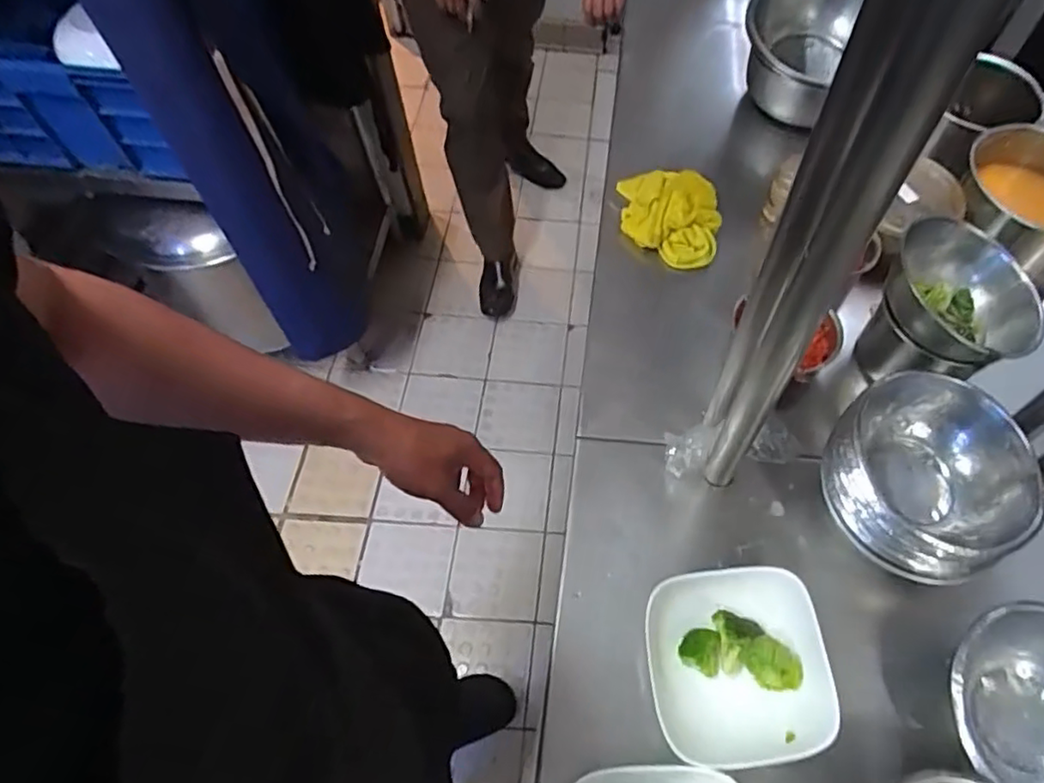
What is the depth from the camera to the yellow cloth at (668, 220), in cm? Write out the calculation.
Opposite edges: (620, 220), (721, 220)
Physical size across the line of sight: about 13.1 cm
Size in pixels = 721 - 620 = 101 px
Focal length: about 630 px
Distance = focal length * physical size / size in pixels = 630 * 13.1 / 101 = 81.7 cm
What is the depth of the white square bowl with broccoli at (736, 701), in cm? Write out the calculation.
Opposite edges: (744, 566), (744, 769)
Physical size across the line of sight: about 17.2 cm
Size in pixels = 769 - 566 = 203 px
Distance = focal length * physical size / size in pixels = 630 * 17.2 / 203 = 53.4 cm
